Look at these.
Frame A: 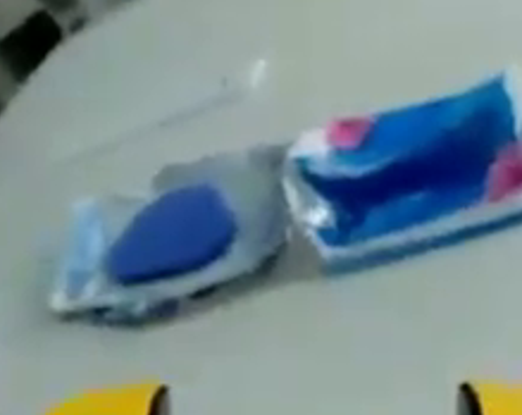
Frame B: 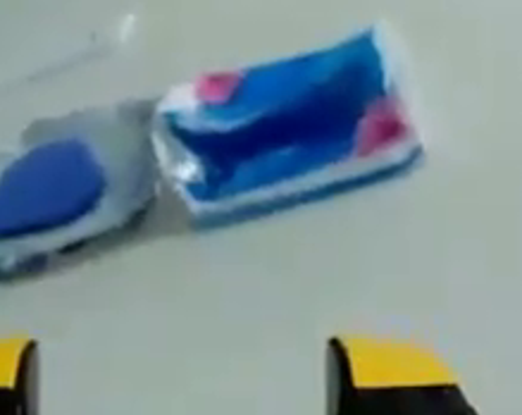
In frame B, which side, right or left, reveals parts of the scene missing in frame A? right
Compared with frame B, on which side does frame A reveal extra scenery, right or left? left
